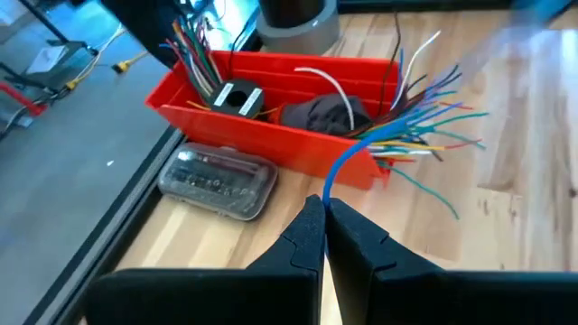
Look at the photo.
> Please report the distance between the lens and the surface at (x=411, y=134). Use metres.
Roughly 0.267 metres.
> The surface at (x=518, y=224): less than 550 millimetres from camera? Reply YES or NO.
YES.
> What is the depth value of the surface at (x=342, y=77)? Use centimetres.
Roughly 30.6 centimetres from the viewpoint.
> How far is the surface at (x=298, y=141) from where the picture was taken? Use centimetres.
The surface at (x=298, y=141) sits about 27.2 centimetres away.
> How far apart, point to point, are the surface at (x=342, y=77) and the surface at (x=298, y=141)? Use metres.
Somewhere around 0.091 metres.
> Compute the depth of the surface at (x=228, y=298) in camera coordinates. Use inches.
Roughly 1.4 inches from the viewpoint.
